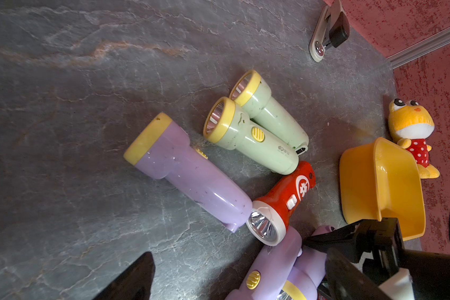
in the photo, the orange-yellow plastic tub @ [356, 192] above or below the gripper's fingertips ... Above
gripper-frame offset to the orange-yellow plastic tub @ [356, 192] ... Right by 0.194 m, then down by 0.095 m, then forward by 0.180 m
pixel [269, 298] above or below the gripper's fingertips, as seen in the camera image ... Below
